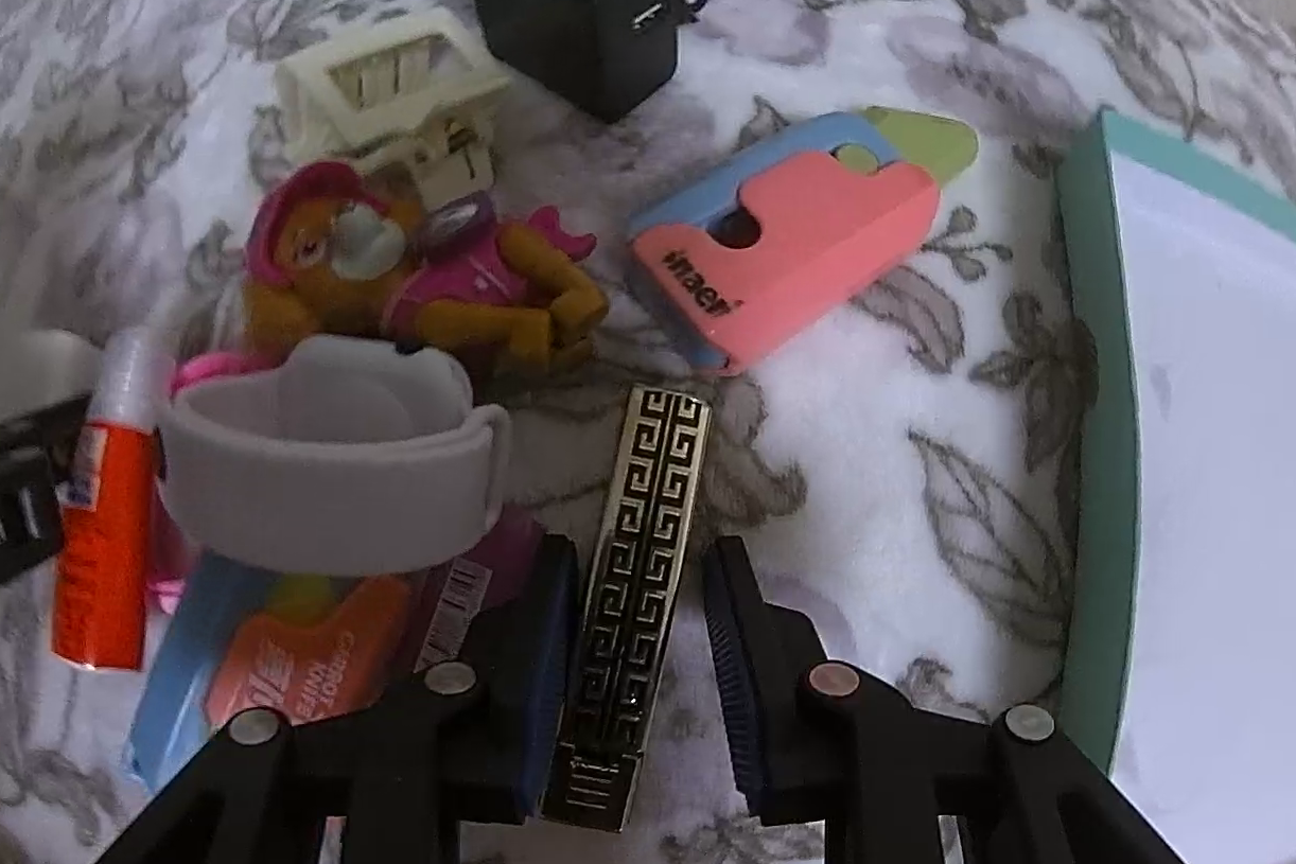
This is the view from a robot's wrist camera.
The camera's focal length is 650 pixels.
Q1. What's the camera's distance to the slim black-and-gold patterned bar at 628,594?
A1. 4 inches

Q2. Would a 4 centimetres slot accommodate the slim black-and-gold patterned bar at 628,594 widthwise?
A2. yes

